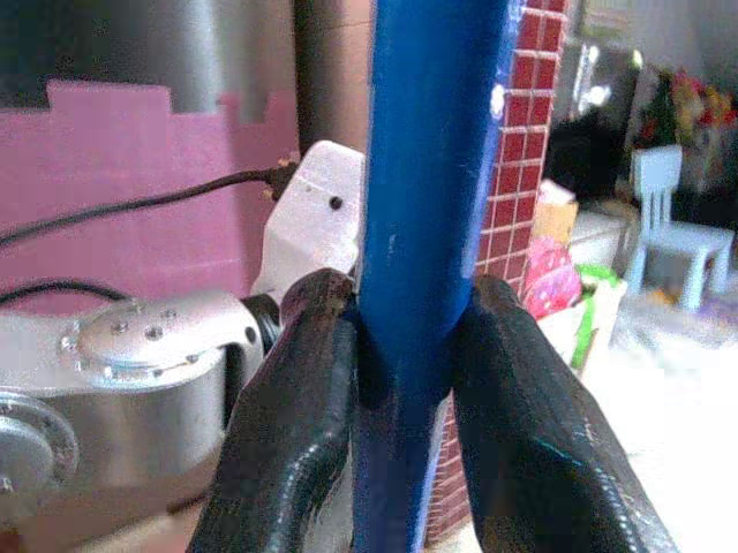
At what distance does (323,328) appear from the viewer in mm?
75

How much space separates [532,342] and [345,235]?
12.6 centimetres

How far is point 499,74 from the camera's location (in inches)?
2.55

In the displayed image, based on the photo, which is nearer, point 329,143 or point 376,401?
point 376,401

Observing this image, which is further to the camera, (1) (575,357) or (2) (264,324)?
(1) (575,357)

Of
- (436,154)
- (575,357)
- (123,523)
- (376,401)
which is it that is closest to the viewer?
(436,154)

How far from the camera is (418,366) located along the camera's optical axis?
0.082 m

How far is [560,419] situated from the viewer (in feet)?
0.197

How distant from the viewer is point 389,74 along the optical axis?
64 mm

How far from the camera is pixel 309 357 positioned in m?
0.069

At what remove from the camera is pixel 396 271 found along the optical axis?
2.91 inches

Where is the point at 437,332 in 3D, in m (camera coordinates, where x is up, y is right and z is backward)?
(-0.010, 0.012, -0.079)

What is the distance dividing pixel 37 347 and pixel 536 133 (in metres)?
0.748

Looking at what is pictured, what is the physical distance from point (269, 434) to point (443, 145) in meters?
0.045

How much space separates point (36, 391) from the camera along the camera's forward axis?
0.486ft

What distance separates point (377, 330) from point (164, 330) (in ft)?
0.388

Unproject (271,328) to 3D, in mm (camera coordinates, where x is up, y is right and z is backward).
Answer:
(-25, -41, -204)

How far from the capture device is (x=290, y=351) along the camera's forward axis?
0.071 metres

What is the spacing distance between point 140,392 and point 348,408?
0.384 ft

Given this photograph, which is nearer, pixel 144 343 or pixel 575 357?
pixel 144 343

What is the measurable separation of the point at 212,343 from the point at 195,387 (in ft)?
0.056

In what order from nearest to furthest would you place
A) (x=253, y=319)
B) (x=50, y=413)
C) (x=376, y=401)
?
(x=376, y=401) < (x=50, y=413) < (x=253, y=319)

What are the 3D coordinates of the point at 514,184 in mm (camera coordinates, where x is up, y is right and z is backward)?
(139, 241, -763)
